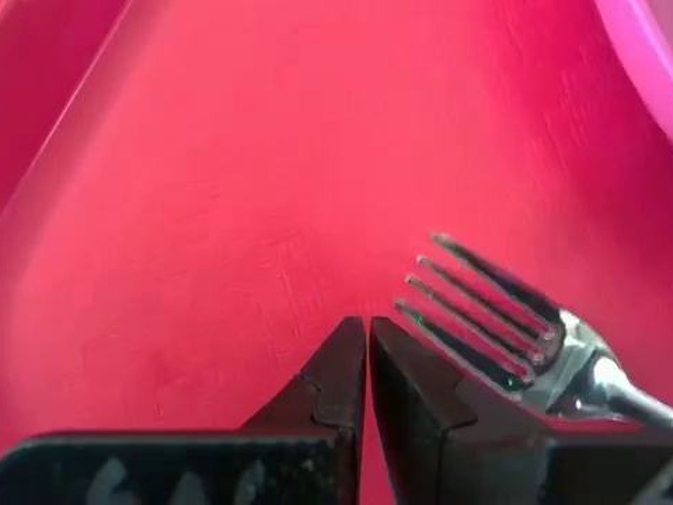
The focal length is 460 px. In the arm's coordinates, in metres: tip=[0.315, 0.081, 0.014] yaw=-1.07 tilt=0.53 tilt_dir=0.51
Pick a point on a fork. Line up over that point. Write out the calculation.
Fork: at (565, 379)
Going straight down, the gripper lands at: (360, 336)
Gap right in the image ≈ 0.058 m
Gap up in the image ≈ -0.012 m
Image right, in the arm's axes = (cos(yaw), sin(yaw)) = (cos(-1.07), sin(-1.07)) = (0.480, -0.877)
Image up, in the arm's axes = (-sin(yaw), cos(yaw)) = (0.877, 0.480)
Move = gap right × image right + gap up × image up = 0.058 × (0.480, -0.877) + (-0.012) × (0.877, 0.480) = (0.017, -0.057) m
New position = tip + move = (0.315, 0.081) + (0.017, -0.057) = (0.332, 0.024) m
Distance to move = √(0.017² + (-0.057)²) = 0.059 m
Already lined up (within 0.02 m)? 0.059 ≥ 0.02, so no
